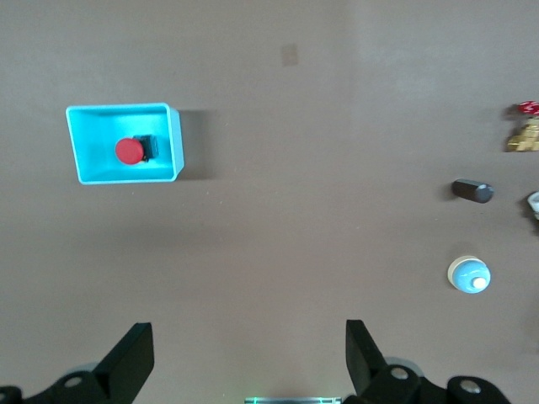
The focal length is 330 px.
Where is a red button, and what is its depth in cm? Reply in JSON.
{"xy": [130, 151], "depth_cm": 44.9}
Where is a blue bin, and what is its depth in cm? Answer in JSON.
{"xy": [98, 126], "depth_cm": 50.0}
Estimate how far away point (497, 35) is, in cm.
47.6
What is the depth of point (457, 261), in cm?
56.7
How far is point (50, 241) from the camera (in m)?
0.571
